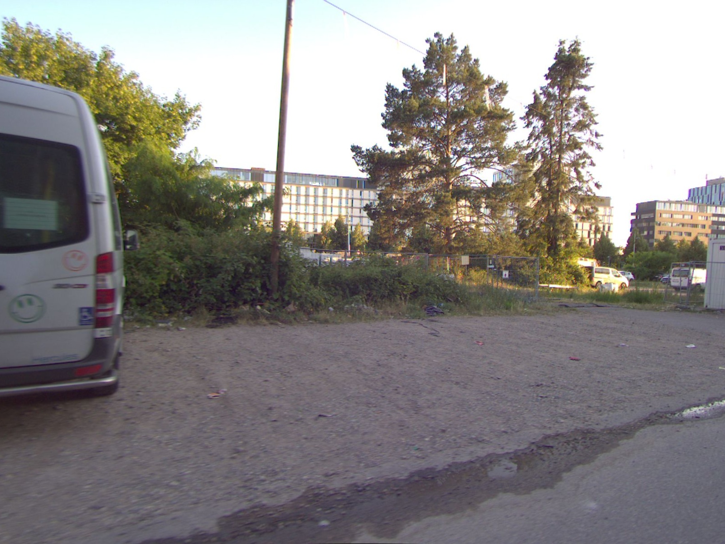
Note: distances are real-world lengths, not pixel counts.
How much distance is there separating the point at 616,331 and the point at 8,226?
11.3 m

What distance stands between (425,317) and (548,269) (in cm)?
2363

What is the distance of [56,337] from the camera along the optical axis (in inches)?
132

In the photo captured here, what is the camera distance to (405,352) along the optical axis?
274 inches

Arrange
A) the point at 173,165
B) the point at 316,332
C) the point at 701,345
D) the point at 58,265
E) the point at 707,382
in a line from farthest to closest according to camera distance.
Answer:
the point at 173,165
the point at 701,345
the point at 316,332
the point at 707,382
the point at 58,265

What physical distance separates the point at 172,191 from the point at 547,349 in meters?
13.9

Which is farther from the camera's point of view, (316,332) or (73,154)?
(316,332)

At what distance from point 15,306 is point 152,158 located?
13476 mm

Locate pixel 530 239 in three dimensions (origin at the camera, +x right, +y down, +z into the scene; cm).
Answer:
(1350, -250, 3563)

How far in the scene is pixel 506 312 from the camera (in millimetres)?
13046

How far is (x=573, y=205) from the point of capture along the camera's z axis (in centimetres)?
3422

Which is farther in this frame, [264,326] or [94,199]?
[264,326]

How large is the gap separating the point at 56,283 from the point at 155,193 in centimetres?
1502

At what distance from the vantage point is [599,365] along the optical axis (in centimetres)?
673

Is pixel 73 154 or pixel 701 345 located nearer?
pixel 73 154

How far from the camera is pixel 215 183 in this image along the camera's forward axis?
16.5 metres

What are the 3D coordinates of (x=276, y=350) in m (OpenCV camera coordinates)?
(-1.29, 1.13, 6.71)

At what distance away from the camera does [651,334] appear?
33.6ft

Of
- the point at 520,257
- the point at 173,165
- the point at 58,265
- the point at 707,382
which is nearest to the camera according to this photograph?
the point at 58,265

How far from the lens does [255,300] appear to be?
9810mm

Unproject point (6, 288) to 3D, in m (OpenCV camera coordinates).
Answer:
(-2.52, 0.11, 3.18)

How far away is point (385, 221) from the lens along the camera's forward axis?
33044 millimetres

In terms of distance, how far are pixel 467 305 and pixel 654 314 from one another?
6.14 metres
